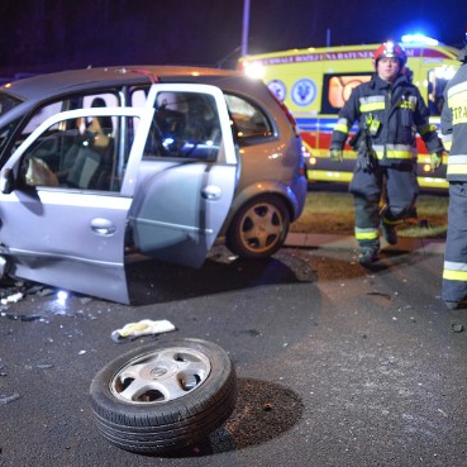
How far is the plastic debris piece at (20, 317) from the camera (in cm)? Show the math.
Endpoints: (0, 315), (47, 319)
Actual span ≈ 35.2 cm
Span in the image = sqrt((47 - 0)^2 + (319 - 315)^2) = 47 px
Focal length ≈ 670 px
Depth = focal length * actual span / span in the image = 670 * 35.2 / 47 = 501.8 cm
